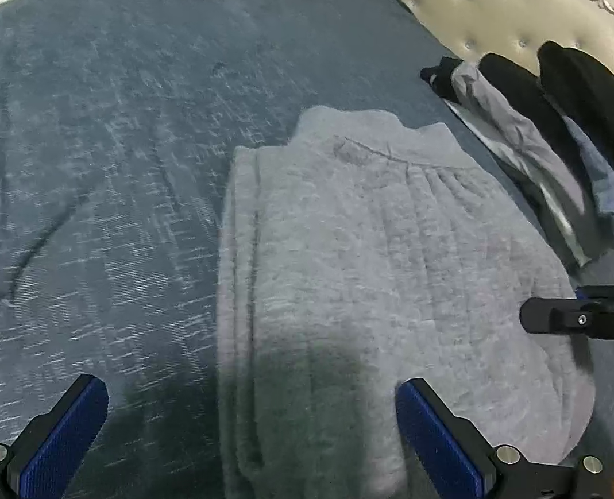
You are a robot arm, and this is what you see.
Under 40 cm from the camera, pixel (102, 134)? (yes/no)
Yes.
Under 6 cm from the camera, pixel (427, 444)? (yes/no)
No.
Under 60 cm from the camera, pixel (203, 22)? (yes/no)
Yes.
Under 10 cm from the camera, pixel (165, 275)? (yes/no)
No.
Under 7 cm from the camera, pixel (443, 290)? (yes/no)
No.
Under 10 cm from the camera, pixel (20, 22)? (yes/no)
No.
